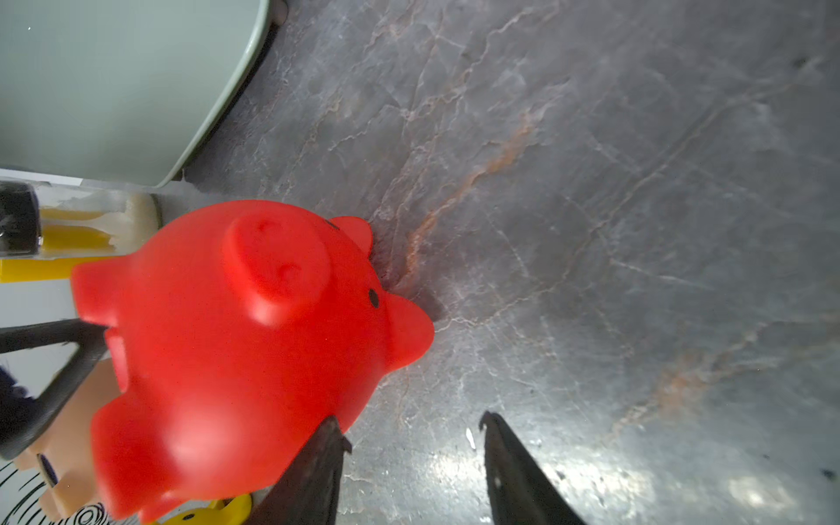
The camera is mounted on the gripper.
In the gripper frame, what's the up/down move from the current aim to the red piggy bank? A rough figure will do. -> up 0.03 m
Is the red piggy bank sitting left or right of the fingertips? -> left
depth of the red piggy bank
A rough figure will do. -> 0.08 m
